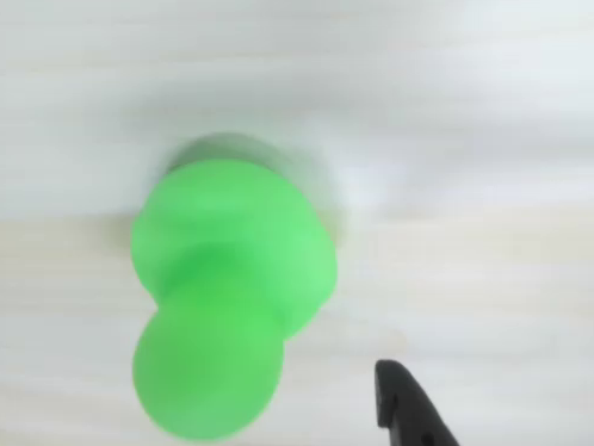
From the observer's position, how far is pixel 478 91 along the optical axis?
0.124m

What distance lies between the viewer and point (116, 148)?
0.149 m

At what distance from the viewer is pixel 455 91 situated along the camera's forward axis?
0.125 metres

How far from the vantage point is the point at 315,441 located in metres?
0.174

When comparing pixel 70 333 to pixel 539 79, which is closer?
pixel 539 79

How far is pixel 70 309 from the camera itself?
172 mm

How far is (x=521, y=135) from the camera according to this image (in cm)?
12.6

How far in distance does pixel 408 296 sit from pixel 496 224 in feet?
0.124

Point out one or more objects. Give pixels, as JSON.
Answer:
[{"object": "green duck", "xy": [229, 292]}]

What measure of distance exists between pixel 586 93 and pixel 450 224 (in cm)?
5.2

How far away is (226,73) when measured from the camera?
135 millimetres

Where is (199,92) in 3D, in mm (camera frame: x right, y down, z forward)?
(-32, -43, 138)

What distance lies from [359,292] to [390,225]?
28mm

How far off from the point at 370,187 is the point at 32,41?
123mm

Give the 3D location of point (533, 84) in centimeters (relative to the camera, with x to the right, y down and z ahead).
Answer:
(6.8, -4.0, 12.2)

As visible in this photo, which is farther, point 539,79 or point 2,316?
point 2,316

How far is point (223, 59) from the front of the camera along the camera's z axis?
134 millimetres
